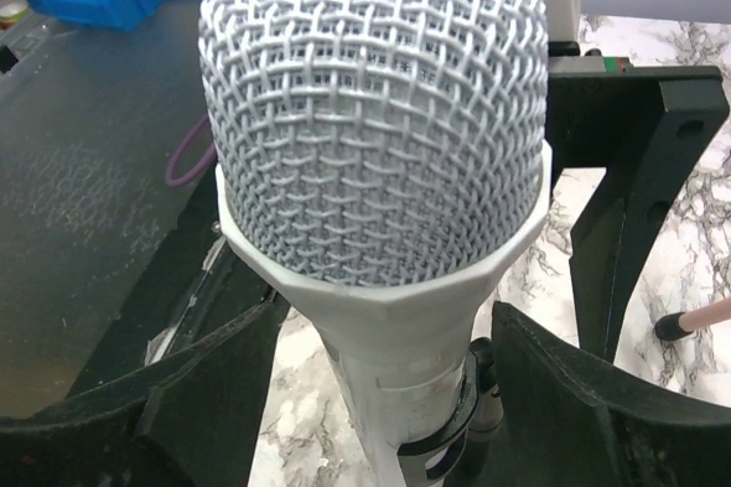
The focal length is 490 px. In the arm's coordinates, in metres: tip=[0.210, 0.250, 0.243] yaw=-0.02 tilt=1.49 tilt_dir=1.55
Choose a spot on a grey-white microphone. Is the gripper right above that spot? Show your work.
Grey-white microphone: pixel (376, 81)
Going straight down, the gripper lands at: (381, 316)
Error right in the picture: about 0.007 m
Error up in the picture: about -0.007 m (as if seen from straight overhead; perspective puts the point's pixel above the landing spot)
Picture right, in the arm's axes = (cos(yaw), sin(yaw)) = (cos(-0.02), sin(-0.02)) = (1.000, -0.020)
Picture up, in the arm's axes = (-sin(yaw), cos(yaw)) = (0.020, 1.000)
Move = error right * picture right + error up * picture up = 0.007 * (1.000, -0.020) + (-0.007) * (0.020, 1.000) = (0.007, -0.007) m
New position = tip + move = (0.210, 0.250) + (0.007, -0.007) = (0.217, 0.243) m
Distance to move = sqrt(0.007^2 + (-0.007)^2) = 0.010 m
Lined up (within 0.02 m)? 0.010 < 0.02, so yes
